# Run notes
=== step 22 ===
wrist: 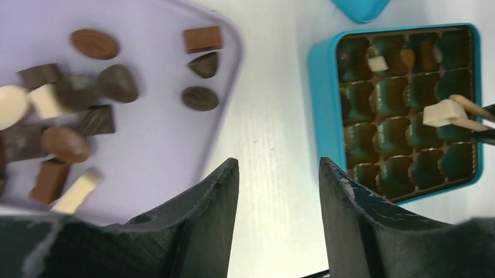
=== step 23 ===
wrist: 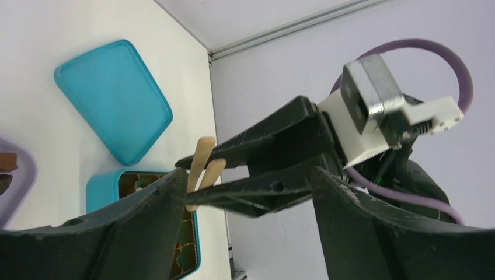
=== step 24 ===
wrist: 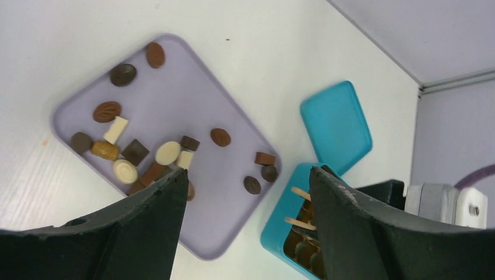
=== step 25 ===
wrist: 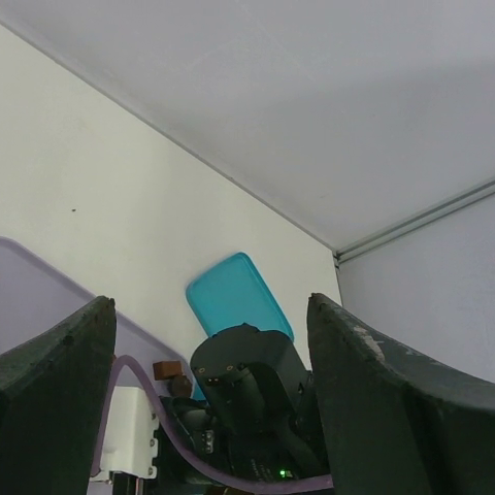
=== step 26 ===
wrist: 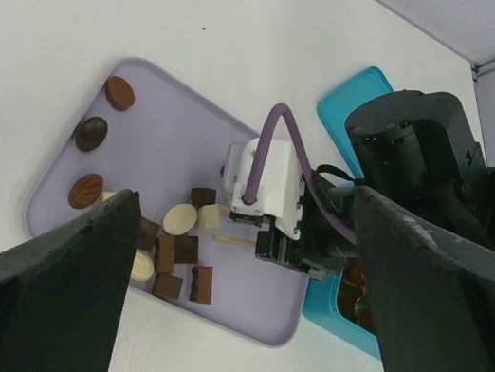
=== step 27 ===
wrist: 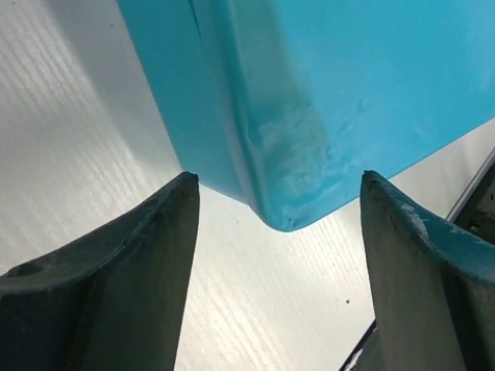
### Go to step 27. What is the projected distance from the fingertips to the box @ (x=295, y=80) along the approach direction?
roughly 0.02 meters

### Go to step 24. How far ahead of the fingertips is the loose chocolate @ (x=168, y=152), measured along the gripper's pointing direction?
roughly 0.13 meters

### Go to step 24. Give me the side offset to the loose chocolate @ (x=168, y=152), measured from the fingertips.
0.11 meters left

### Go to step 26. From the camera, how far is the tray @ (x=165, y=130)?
roughly 0.44 meters

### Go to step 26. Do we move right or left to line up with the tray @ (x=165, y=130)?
left

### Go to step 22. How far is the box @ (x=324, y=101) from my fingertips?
roughly 0.15 meters

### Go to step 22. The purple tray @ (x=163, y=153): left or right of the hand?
left

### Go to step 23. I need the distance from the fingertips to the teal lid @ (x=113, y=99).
roughly 0.38 meters

